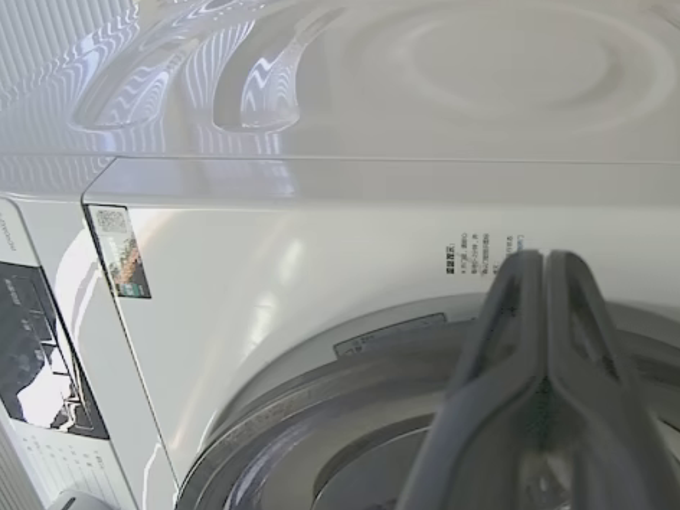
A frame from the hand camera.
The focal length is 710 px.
Distance (the machine seen at (613, 215), the point at (352, 113)) (centimetres) = 17.0
the point at (643, 113) → the point at (287, 346) length (centimetres) = 25.2
viewer distance to the point at (643, 113) (centimetres) = 40.1
the machine seen at (613, 215) observed depth (centimetres) = 34.8
the point at (287, 346) z distance from camera (centimetres) = 42.8
depth reading for the point at (352, 113) (centimetres) = 42.9
sensor-to-point at (310, 26) distance (centimetres) = 52.8
the point at (359, 225) compared to the point at (3, 391), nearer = point at (359, 225)
